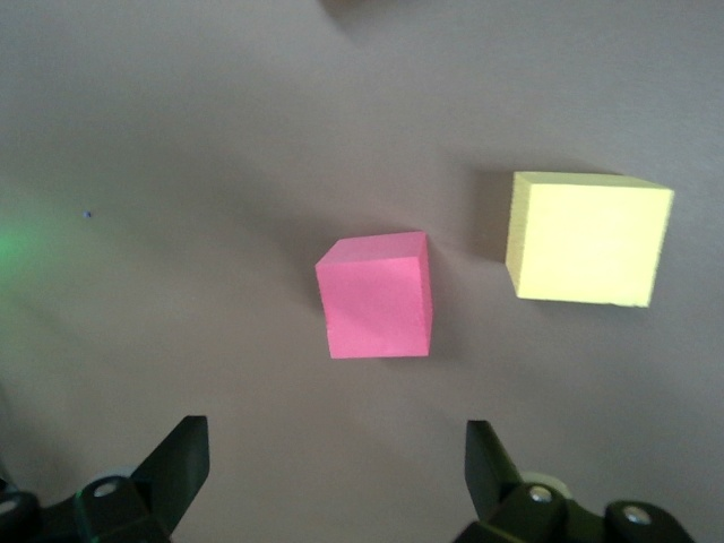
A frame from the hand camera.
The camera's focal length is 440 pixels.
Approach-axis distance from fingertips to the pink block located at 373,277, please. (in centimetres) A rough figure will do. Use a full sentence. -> The forward offset of the pink block located at 373,277 from the gripper's fingertips along the approach axis is 8 cm.
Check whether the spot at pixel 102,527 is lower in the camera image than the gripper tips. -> Yes.
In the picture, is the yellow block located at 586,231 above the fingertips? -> Yes.
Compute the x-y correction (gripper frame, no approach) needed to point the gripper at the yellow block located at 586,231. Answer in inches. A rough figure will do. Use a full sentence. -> The gripper should go 5 in to the right and 3 in up.
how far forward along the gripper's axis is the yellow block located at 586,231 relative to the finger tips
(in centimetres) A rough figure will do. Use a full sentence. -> Moving straight along its axis, the tool tip reaches the level of the yellow block located at 586,231 after 5 cm.
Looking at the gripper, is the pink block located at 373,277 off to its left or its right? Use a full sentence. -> From the hand's current position, the pink block located at 373,277 is to the right.
